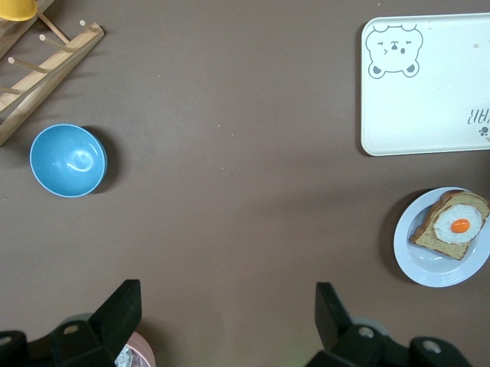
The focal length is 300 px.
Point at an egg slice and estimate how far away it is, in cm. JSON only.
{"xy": [456, 225], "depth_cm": 59.4}
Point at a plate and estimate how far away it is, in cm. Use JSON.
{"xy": [429, 267], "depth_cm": 63.9}
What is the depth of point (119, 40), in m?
0.561
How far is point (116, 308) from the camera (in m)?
0.125
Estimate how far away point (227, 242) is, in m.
0.633
